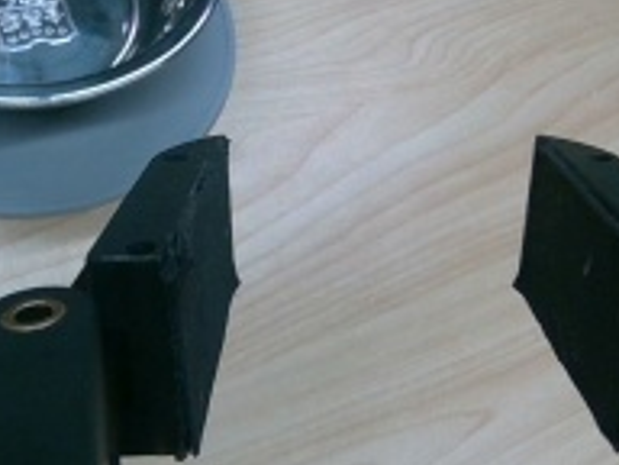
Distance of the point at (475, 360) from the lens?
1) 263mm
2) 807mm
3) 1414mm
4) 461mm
1
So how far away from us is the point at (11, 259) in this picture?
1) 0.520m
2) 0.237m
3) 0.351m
2
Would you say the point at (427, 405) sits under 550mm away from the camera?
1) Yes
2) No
1
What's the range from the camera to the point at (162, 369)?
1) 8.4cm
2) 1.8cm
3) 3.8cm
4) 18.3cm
1
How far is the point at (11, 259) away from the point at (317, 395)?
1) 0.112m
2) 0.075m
1
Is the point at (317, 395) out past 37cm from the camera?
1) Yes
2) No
2
